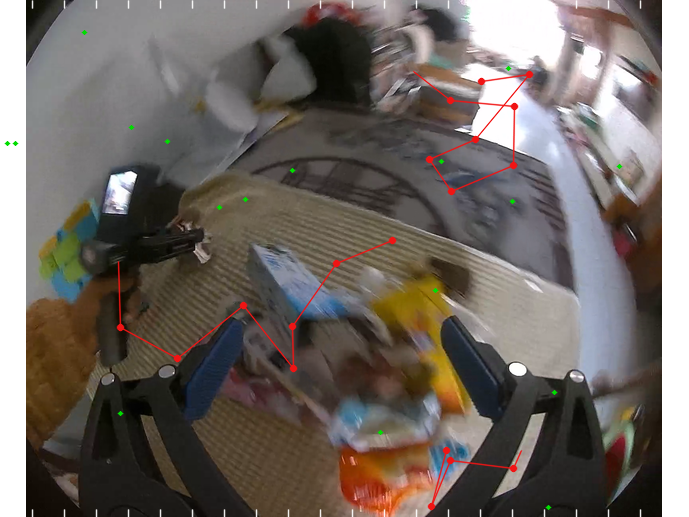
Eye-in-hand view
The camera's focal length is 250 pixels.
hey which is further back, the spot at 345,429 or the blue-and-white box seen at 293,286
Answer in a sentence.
Comparing the spot at 345,429 with the blue-and-white box seen at 293,286, the object at greater depth is the blue-and-white box seen at 293,286.
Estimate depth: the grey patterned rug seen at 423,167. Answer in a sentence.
The distance from the camera to the grey patterned rug seen at 423,167 is 415 millimeters.
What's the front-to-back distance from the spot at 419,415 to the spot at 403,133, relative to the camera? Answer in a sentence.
The depth gap between the spot at 419,415 and the farther spot at 403,133 is 332 millimeters.
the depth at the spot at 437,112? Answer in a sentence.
Relative to the camera, the spot at 437,112 sits at a depth of 1601 millimeters.
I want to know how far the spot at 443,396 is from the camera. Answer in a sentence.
Measured from the camera, the spot at 443,396 is 161 millimeters away.
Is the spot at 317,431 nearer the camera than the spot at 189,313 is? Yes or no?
Yes.
